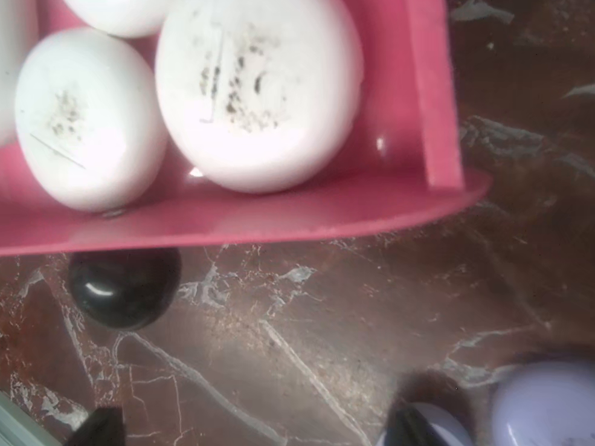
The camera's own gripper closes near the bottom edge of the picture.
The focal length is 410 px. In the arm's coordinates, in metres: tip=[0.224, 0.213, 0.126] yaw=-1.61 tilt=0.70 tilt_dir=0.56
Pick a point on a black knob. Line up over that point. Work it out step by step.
Black knob: at (122, 284)
Where the gripper would land: (356, 329)
Error right in the image ≈ -0.033 m
Error up in the image ≈ 0.030 m
Image right, in the arm's axes = (cos(yaw), sin(yaw)) = (cos(-1.61), sin(-1.61)) = (-0.039, -0.999)
Image up, in the arm's axes = (-sin(yaw), cos(yaw)) = (0.999, -0.039)
Move = error right × image right + error up × image up = -0.033 × (-0.039, -0.999) + 0.030 × (0.999, -0.039) = (0.031, 0.032) m
New position = tip + move = (0.224, 0.213) + (0.031, 0.032) = (0.255, 0.245) m
Length of the move = √(0.031² + 0.032²) = 0.045 m
Lined up already (within 0.02 m)? 0.045 ≥ 0.02, so no
